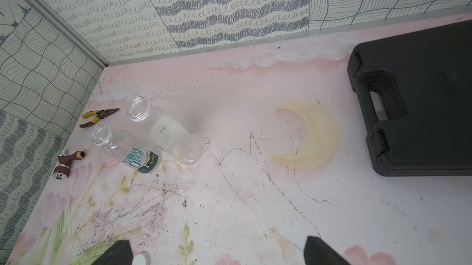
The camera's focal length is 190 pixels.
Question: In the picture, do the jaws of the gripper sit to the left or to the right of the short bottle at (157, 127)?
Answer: right

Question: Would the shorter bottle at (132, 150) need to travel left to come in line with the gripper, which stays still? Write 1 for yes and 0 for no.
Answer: 0

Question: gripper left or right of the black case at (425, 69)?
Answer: left

